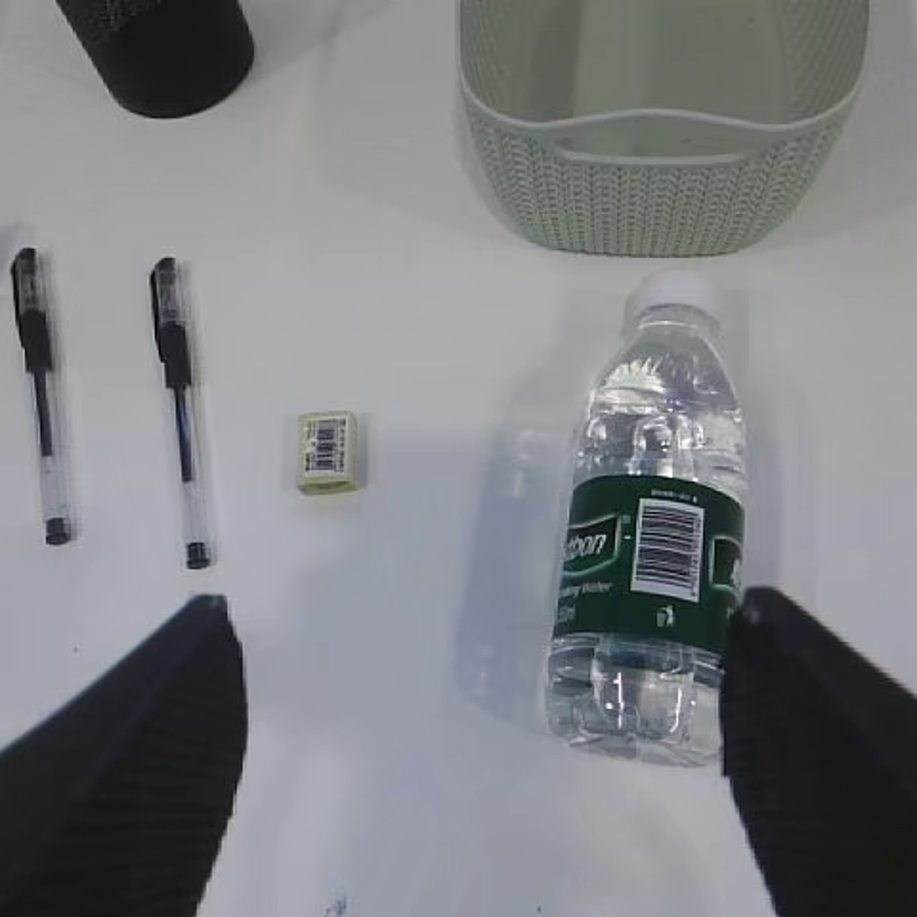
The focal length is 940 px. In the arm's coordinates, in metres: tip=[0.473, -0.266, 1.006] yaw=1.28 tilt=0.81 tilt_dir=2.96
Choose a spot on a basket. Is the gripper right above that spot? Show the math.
Basket: pixel (661, 128)
Where the gripper would land: (540, 732)
Error right in the picture ≈ 0.052 m
Error up in the picture ≈ 0.191 m
Picture right, in the arm's axes = (cos(yaw), sin(yaw)) = (cos(1.28), sin(1.28)) = (0.287, 0.958)
Picture up, in the arm's axes = (-sin(yaw), cos(yaw)) = (-0.958, 0.287)
Move = error right × picture right + error up × picture up = 0.052 × (0.287, 0.958) + 0.191 × (-0.958, 0.287) = (-0.168, 0.105) m
New position = tip + move = (0.473, -0.266) + (-0.168, 0.105) = (0.305, -0.161) m
Distance to move = √((-0.168)² + 0.105²) = 0.198 m
Lined up (within 0.02 m)? 0.198 ≥ 0.02, so no
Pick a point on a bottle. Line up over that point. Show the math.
Bottle: pixel (648, 593)
Where the gripper would land: (540, 732)
Error right in the picture ≈ 0.037 m
Error up in the picture ≈ 0.037 m
Picture right, in the arm's axes = (cos(yaw), sin(yaw)) = (cos(1.28), sin(1.28)) = (0.287, 0.958)
Picture up, in the arm's axes = (-sin(yaw), cos(yaw)) = (-0.958, 0.287)
Move = error right × picture right + error up × picture up = 0.037 × (0.287, 0.958) + 0.037 × (-0.958, 0.287) = (-0.025, 0.046) m
New position = tip + move = (0.473, -0.266) + (-0.025, 0.046) = (0.448, -0.220) m
Distance to move = √((-0.025)² + 0.046²) = 0.052 m
Lined up already (within 0.02 m)? 0.052 ≥ 0.02, so no
